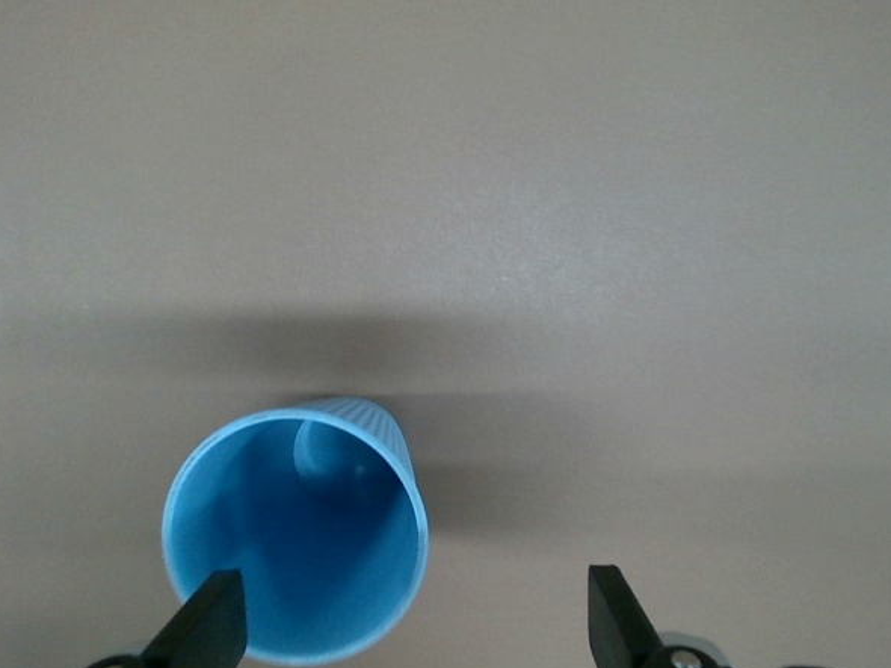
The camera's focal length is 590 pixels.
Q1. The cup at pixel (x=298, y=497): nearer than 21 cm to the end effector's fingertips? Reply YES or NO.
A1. YES

